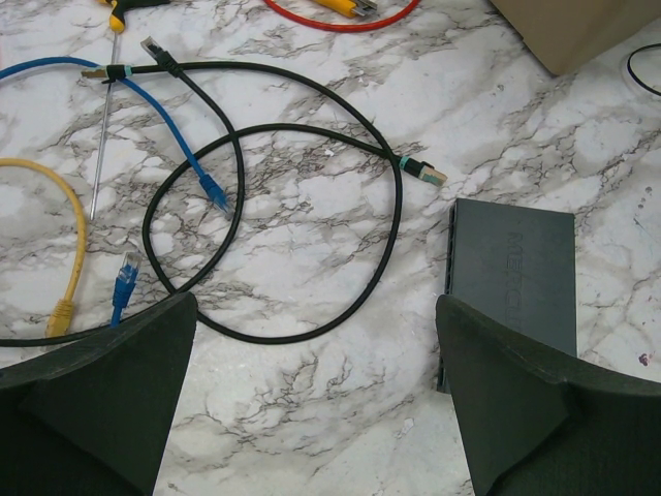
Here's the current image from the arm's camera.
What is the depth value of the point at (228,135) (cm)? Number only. 37.4
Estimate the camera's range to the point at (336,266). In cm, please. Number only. 35.0
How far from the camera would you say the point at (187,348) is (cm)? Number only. 14.1
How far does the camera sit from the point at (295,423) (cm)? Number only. 31.6
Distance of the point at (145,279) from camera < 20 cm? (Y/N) N
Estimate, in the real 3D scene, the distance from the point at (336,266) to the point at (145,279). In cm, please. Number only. 16.4
